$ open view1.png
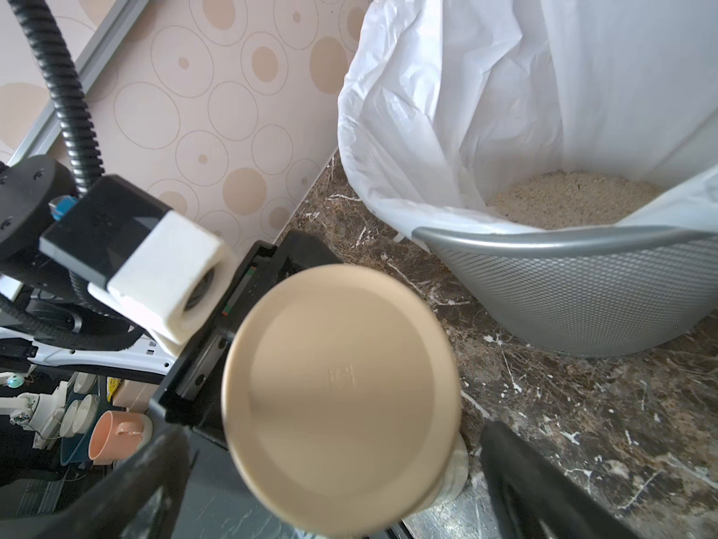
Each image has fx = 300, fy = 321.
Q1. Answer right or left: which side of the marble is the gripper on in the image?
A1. left

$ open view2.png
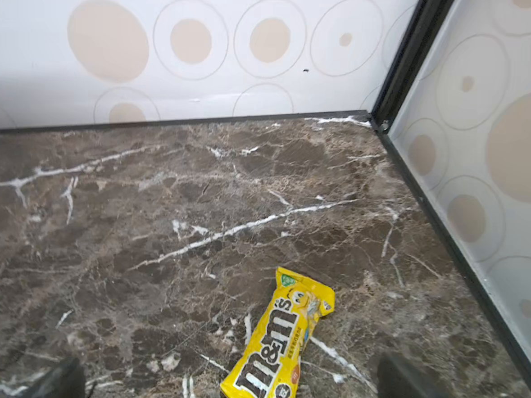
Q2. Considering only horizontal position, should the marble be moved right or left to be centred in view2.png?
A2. right

